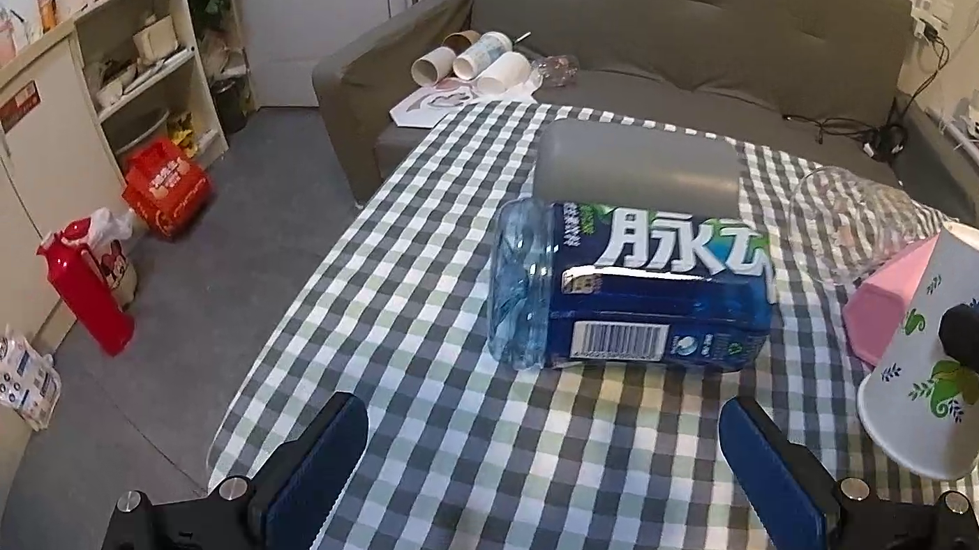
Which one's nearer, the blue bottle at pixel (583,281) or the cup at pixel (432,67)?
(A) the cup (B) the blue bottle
(B) the blue bottle
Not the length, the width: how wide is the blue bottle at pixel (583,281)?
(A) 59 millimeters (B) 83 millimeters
(A) 59 millimeters
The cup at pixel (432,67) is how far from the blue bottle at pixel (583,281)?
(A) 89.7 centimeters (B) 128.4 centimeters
(A) 89.7 centimeters
